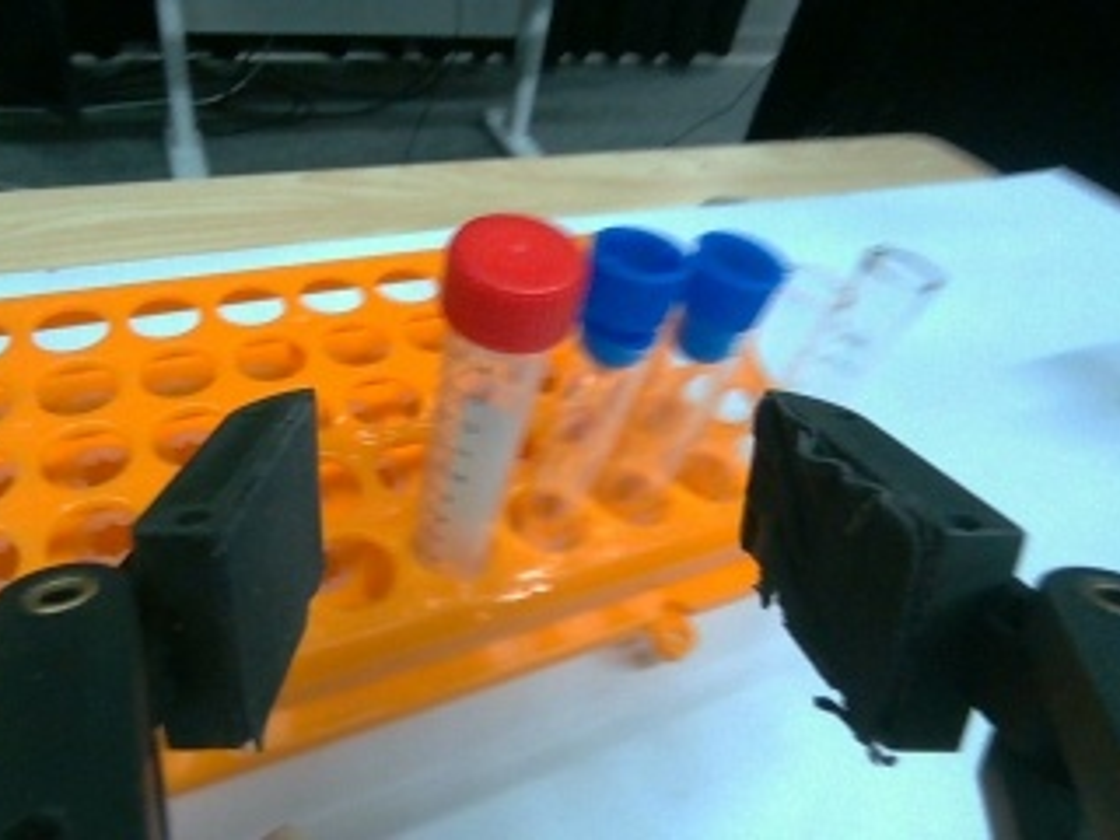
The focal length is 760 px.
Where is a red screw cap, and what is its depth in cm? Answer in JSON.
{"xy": [512, 260], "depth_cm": 10.8}
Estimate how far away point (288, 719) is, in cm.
15.7
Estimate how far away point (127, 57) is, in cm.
186.7
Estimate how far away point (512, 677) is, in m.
0.177
